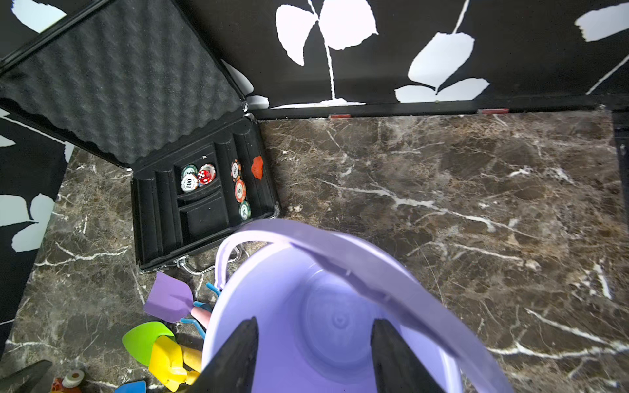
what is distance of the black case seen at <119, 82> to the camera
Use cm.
about 33.3 cm
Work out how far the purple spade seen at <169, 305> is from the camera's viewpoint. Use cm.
about 41.0 cm
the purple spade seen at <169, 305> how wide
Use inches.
about 3.5 in
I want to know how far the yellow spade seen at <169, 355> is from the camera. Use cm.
about 36.9 cm
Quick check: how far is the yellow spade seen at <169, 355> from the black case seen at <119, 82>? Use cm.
about 41.4 cm
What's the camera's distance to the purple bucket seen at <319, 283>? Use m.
about 0.357 m
